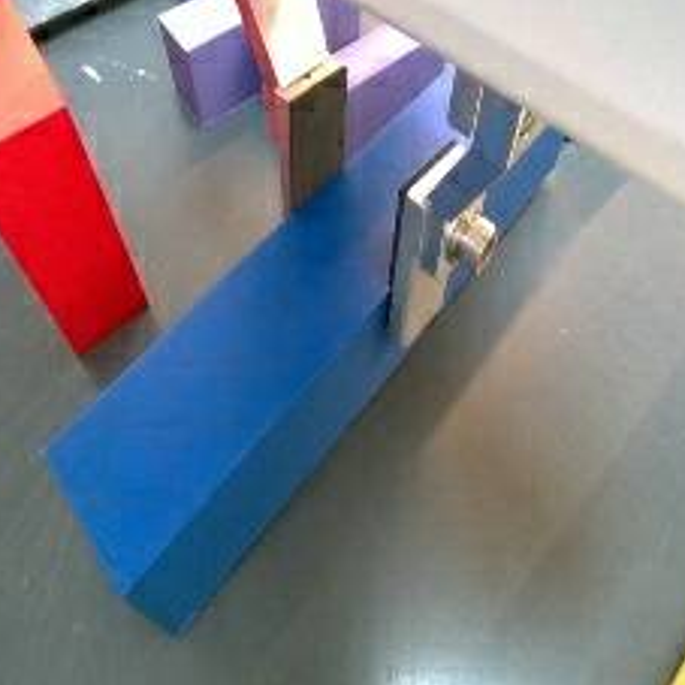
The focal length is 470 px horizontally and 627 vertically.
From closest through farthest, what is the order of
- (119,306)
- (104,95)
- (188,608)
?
(188,608), (119,306), (104,95)

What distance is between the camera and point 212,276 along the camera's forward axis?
0.189 m

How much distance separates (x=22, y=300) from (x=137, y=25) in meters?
0.156

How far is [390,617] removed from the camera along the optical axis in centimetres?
13.3

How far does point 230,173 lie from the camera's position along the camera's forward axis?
21.6cm

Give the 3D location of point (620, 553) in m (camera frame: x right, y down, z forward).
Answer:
(0.082, 0.047, 0.140)

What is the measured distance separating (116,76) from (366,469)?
215 millimetres

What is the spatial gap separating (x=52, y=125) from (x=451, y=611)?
0.497 ft

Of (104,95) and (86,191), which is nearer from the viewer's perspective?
(86,191)

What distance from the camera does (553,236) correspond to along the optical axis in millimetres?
197

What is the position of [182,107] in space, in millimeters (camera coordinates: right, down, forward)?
(-82, -90, 240)

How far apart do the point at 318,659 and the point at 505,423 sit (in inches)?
3.24

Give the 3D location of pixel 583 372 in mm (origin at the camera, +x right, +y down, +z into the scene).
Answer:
(85, 8, 168)

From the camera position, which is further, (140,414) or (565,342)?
(565,342)

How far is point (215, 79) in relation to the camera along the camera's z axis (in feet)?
0.730

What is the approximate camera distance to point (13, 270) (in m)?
0.192

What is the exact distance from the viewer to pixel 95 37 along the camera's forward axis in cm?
27.0

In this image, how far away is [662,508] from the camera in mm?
146

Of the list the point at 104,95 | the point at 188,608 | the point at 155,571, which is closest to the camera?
the point at 155,571

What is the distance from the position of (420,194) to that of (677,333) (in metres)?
0.120

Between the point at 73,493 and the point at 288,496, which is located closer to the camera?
the point at 73,493

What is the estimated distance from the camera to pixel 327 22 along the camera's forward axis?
247mm

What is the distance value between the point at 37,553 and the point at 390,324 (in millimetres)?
121
